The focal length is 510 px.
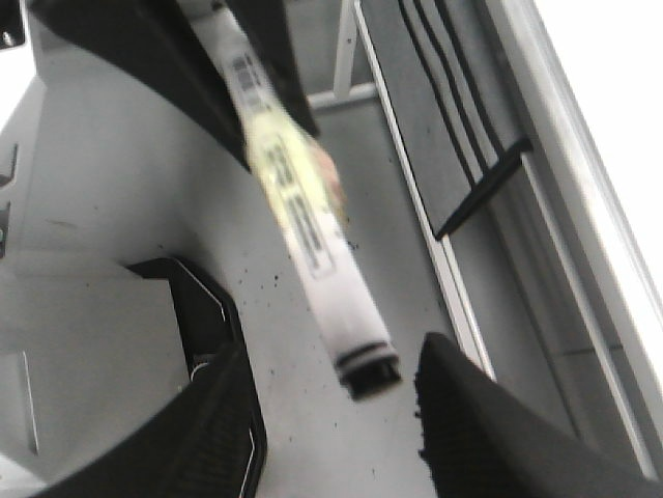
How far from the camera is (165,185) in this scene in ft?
3.781

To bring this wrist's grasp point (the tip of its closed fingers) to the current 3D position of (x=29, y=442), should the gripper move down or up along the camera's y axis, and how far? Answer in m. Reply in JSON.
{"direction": "down", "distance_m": 0.165}

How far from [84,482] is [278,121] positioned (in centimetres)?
9.9

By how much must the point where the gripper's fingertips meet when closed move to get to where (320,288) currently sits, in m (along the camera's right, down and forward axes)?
(-0.004, -0.020, 0.001)

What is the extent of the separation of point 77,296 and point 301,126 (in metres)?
0.598

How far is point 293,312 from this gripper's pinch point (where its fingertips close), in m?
0.980

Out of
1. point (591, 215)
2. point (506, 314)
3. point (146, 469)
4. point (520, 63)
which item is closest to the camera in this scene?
point (146, 469)

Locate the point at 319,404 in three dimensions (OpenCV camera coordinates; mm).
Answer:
(-33, 337, 1035)

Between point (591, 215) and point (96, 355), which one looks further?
point (96, 355)

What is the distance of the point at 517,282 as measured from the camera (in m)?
1.089

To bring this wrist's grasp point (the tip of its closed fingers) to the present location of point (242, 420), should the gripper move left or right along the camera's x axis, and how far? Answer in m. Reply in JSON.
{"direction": "left", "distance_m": 0.020}

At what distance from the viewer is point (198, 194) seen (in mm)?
1151

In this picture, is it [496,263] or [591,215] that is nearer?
[591,215]

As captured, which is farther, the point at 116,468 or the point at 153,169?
the point at 153,169

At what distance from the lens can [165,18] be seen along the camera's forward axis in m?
0.124

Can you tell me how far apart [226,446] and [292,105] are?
92 mm

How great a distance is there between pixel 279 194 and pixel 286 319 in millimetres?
970

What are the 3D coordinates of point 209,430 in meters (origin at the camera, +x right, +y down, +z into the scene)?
(-0.020, 0.031, 0.082)

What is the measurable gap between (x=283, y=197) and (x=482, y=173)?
0.410m

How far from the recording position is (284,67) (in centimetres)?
13.9

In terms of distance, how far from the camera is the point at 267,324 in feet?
3.528

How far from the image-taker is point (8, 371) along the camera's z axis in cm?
49.5

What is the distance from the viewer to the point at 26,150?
463 millimetres

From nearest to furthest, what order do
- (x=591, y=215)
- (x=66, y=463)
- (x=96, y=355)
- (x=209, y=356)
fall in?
1. (x=591, y=215)
2. (x=66, y=463)
3. (x=96, y=355)
4. (x=209, y=356)

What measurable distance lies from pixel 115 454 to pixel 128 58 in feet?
0.301

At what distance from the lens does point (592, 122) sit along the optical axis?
0.308 metres

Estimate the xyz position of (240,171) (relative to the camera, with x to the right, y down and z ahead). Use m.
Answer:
(-0.219, -0.153, 1.171)
